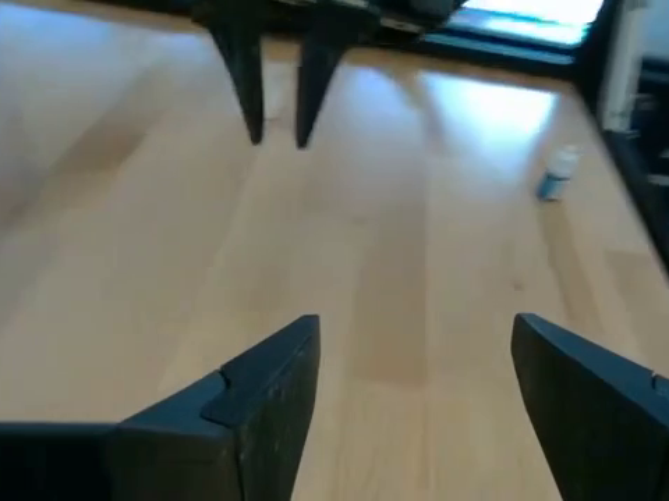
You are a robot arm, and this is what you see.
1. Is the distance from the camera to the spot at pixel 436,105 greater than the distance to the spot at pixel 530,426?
Yes
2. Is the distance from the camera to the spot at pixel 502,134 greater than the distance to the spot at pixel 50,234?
Yes
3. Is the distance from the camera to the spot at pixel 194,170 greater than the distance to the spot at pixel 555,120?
No
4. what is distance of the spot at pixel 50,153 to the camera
356 mm
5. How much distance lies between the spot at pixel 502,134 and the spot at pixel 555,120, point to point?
77 mm
